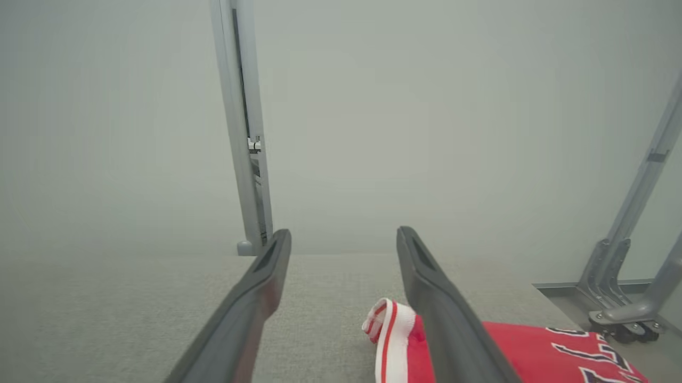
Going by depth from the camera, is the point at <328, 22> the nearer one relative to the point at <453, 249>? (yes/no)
Yes
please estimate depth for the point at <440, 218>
Maybe 68 cm.
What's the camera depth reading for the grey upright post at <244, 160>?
Maybe 61 cm.
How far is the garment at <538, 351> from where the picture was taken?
Roughly 18 cm.
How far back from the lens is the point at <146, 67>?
Roughly 51 cm.
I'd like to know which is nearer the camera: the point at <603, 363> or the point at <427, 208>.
Going with the point at <603, 363>.
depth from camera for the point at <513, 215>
About 68 cm.
